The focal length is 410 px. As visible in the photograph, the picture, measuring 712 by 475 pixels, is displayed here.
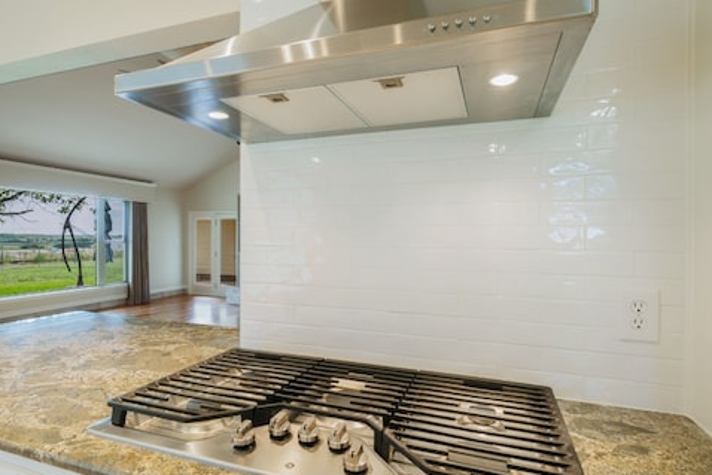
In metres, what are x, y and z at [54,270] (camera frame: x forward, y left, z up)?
(6.73, 5.21, -0.56)

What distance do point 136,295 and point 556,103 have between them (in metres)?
8.62

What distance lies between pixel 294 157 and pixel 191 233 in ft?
29.2

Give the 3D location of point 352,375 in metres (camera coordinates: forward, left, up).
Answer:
(1.10, 0.01, -0.38)

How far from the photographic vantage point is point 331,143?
4.33 feet

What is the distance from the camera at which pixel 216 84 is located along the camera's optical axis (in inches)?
34.4

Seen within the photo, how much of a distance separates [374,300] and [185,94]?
77 cm

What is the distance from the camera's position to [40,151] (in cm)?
577

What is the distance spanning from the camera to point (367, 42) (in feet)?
2.39

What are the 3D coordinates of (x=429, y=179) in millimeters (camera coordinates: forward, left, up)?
(1209, -213, 170)

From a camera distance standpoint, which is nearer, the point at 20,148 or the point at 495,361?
the point at 495,361

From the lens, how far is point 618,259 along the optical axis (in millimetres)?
1046

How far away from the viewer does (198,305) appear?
26.3ft

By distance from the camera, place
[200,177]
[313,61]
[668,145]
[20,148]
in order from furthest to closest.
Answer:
[200,177]
[20,148]
[668,145]
[313,61]

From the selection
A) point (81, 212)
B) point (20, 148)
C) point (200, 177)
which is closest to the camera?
point (20, 148)

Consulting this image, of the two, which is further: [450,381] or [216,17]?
[216,17]

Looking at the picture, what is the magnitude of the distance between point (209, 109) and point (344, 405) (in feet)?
2.67

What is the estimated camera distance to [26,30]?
73.1 inches

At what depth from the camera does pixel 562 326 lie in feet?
3.56

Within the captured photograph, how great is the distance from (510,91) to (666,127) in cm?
42

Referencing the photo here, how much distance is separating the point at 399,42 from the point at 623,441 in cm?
91

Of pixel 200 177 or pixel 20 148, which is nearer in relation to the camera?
pixel 20 148

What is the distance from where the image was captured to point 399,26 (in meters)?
0.71
